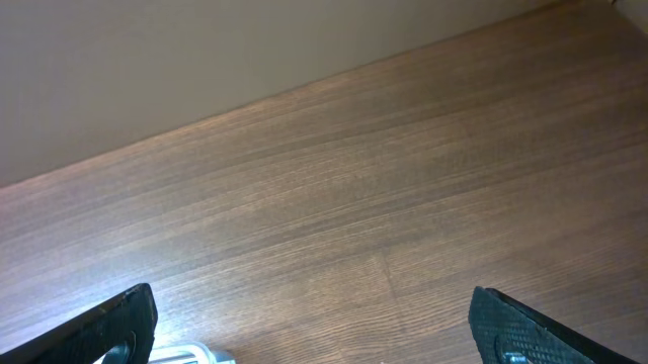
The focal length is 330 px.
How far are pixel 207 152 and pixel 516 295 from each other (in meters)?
0.445

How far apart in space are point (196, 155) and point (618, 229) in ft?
1.811

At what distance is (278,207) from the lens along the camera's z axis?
442 millimetres

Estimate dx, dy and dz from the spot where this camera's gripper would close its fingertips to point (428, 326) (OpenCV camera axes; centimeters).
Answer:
(11.8, 12.5, 26.3)

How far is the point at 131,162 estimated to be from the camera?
0.504 meters

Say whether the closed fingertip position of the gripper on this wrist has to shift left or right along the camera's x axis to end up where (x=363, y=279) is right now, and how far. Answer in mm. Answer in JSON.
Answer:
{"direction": "right", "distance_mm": 51}

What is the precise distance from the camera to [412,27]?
19.18 inches

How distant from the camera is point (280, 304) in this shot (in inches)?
15.25

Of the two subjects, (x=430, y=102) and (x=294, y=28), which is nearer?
(x=294, y=28)

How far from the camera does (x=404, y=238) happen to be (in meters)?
0.403

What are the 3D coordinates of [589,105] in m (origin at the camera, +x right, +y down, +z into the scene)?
(0.372, -0.104, 0.449)

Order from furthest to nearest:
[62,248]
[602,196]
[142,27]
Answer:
[62,248], [602,196], [142,27]

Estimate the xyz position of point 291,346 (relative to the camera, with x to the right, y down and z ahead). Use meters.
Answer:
(-0.034, 0.186, 0.367)

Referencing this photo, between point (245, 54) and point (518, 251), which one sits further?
point (245, 54)

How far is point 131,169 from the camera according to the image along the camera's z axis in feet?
1.635

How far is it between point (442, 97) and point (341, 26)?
18.0 cm

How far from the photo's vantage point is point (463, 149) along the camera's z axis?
0.445 meters

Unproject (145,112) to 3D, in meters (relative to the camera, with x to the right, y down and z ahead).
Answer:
(-0.253, -0.098, 0.469)

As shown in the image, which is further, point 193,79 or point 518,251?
point 193,79

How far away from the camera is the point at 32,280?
17.32 inches

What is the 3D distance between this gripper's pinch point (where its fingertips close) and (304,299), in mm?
311

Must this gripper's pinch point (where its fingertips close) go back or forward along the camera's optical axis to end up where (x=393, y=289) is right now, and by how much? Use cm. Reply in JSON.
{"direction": "forward", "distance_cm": 28.4}

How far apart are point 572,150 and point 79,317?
1.723ft

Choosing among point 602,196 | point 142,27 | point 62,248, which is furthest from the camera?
point 62,248

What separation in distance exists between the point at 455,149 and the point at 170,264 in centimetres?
40.9

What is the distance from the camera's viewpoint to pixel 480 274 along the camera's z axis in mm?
374

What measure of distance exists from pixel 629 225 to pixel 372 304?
1.022ft
